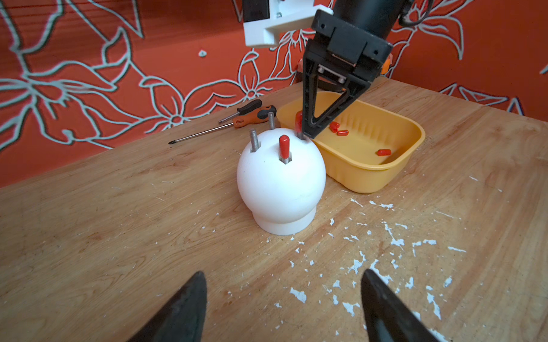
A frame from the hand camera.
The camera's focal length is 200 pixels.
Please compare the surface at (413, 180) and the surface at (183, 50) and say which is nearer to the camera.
the surface at (413, 180)
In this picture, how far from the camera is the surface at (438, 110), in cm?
48.2 cm
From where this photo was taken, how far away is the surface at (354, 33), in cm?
15.8 cm
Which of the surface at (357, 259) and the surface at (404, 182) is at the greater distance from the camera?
the surface at (404, 182)
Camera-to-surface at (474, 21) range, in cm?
50.0 cm
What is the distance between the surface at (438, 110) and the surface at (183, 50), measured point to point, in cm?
64.1 cm
